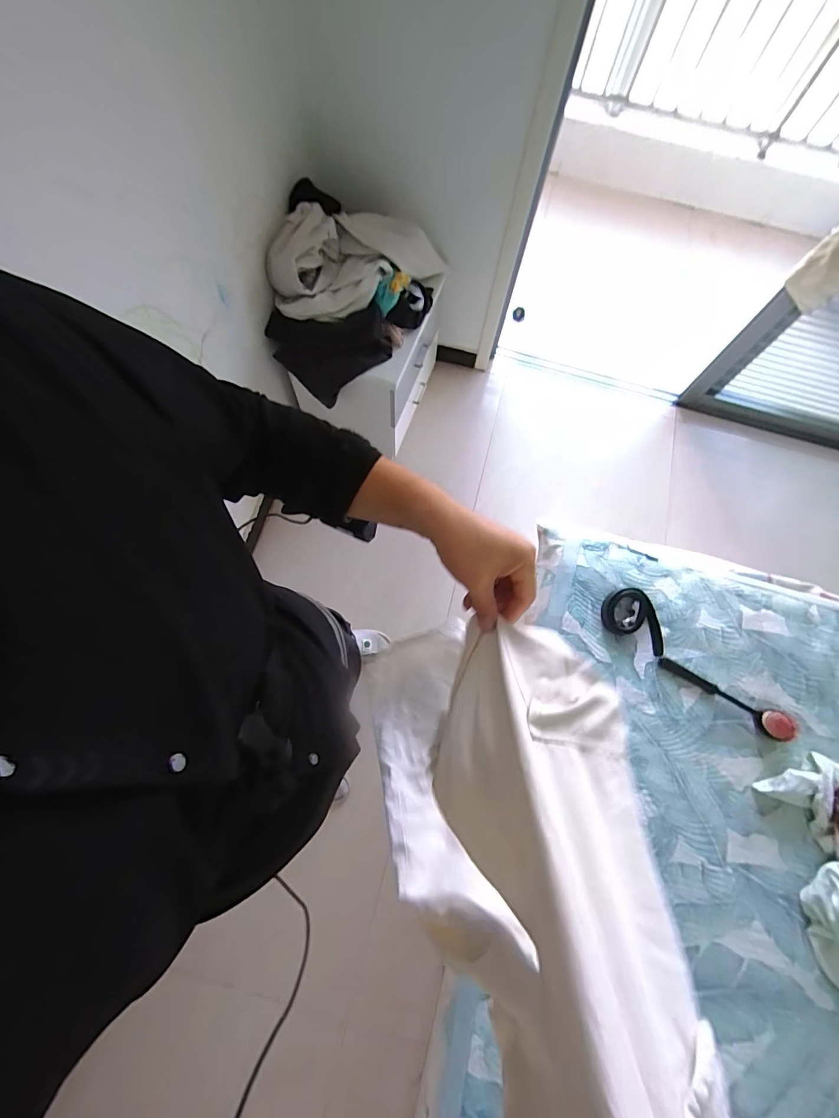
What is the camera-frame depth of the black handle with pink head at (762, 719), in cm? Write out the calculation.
Edges: (657, 665), (796, 735)
Actual size across the line of sight ~ 39.6 cm
Apparent size = sqrt((796 - 657)**2 + (735 - 665)**2) = 156 px
Focal length ~ 420 px
Distance = focal length * actual size / apparent size = 420 * 39.6 / 156 = 106.6 cm
